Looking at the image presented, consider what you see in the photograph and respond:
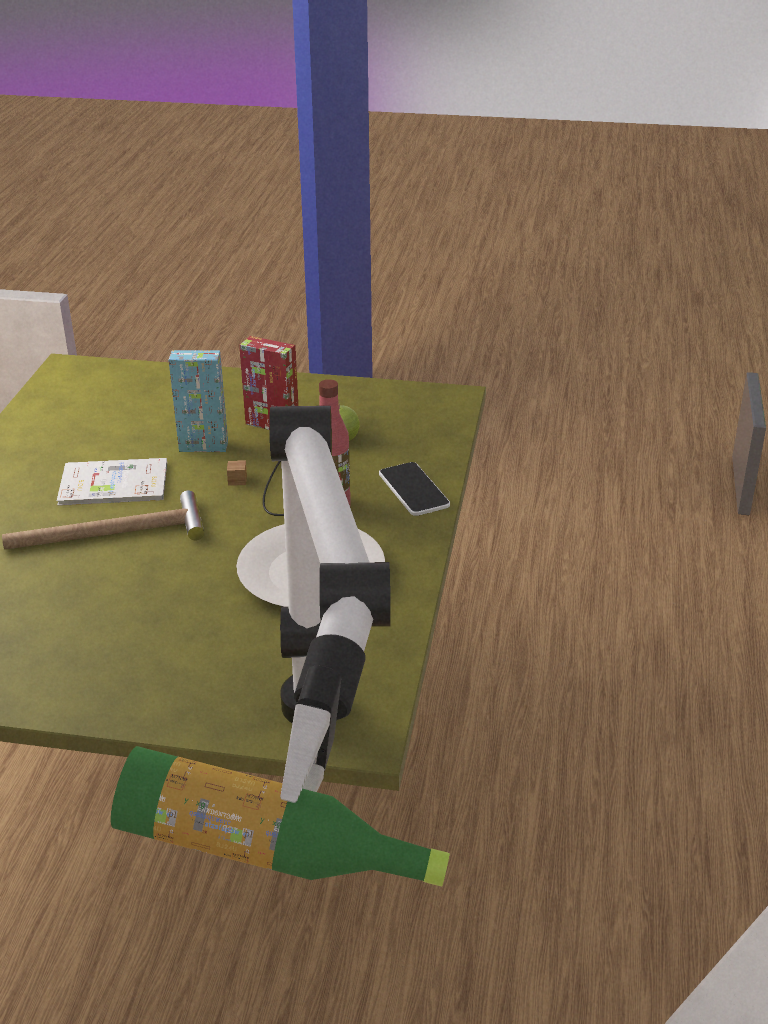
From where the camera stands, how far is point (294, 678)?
168.7cm

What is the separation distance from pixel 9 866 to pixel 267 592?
895mm

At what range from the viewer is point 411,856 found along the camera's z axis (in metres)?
1.132

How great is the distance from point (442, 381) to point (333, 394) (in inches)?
78.20

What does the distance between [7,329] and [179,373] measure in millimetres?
1548

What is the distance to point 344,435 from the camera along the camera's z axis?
6.721 ft

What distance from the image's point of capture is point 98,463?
2238 millimetres

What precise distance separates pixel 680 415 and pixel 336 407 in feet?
6.566

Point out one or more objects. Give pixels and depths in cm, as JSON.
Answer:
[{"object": "book", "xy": [113, 481], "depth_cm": 218.9}, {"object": "bottle", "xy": [257, 822], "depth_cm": 111.8}]

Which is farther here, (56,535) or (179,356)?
(179,356)

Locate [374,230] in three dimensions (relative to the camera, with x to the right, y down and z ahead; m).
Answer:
(-0.037, -1.107, 4.996)

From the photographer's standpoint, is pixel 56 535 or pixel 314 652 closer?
pixel 314 652

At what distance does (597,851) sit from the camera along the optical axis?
2.415 metres

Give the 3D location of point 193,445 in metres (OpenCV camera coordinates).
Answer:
(-0.341, -0.119, 2.278)

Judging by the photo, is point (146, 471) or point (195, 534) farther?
point (146, 471)

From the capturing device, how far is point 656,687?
279.3 centimetres

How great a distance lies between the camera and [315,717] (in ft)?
3.781

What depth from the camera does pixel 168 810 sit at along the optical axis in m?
1.123
